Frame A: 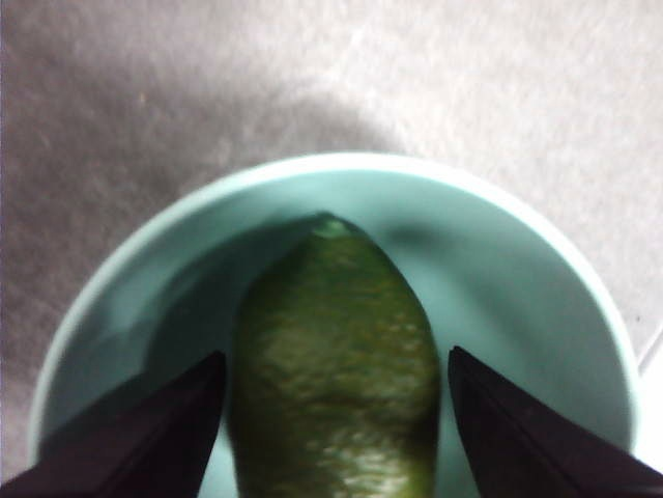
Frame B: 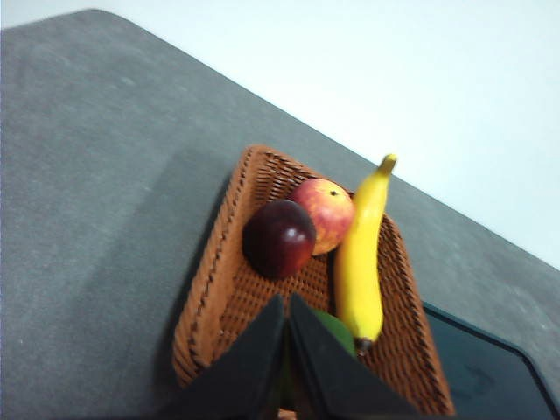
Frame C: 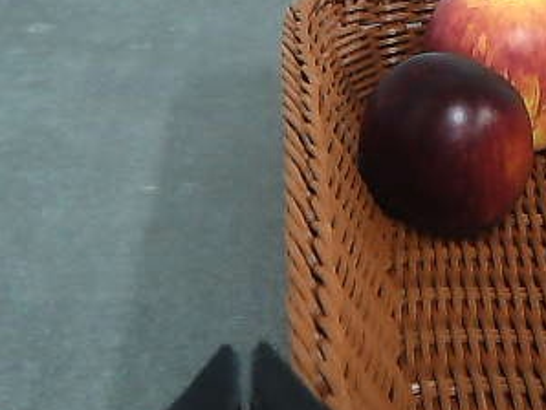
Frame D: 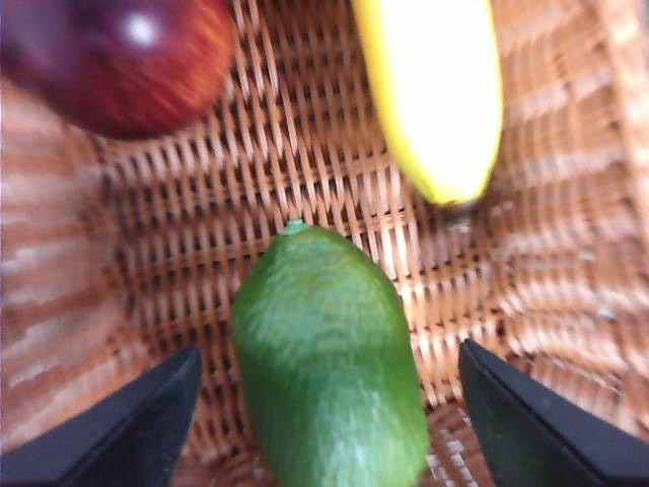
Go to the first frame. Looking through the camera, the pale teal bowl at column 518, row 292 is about 115 millimeters away.
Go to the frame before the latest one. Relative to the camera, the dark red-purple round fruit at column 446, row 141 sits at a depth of 291 millimeters.
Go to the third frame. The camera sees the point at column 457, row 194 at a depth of 300 millimeters.
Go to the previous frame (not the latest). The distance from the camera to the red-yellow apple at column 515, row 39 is 326 millimeters.
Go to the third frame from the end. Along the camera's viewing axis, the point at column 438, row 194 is 810 millimeters out.
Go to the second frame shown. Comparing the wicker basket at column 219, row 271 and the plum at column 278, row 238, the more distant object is the plum.
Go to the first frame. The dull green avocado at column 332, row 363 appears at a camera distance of 95 millimeters.
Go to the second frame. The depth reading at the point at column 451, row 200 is 818 millimeters.
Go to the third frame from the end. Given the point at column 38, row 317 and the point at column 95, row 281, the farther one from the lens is the point at column 95, row 281.
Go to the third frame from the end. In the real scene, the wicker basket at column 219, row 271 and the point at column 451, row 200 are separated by 685 millimeters, point to point.
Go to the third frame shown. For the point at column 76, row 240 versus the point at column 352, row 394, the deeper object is the point at column 76, row 240.
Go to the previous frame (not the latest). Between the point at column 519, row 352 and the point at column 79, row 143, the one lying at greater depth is the point at column 79, row 143.
